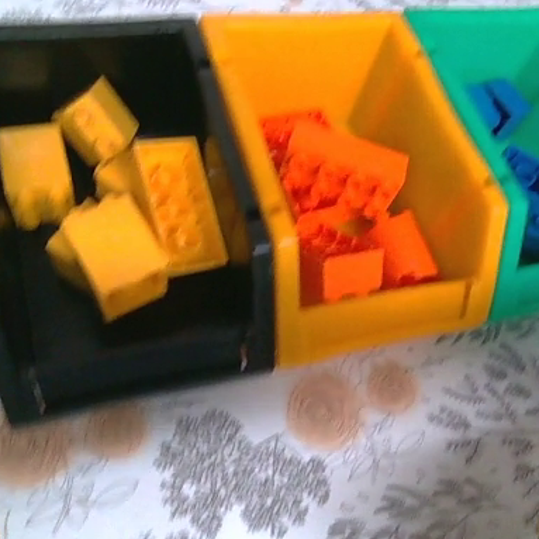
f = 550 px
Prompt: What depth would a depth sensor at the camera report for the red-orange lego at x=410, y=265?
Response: 29.5 cm

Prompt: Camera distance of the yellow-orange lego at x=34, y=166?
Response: 27.6 cm

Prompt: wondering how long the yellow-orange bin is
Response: 18.0 cm

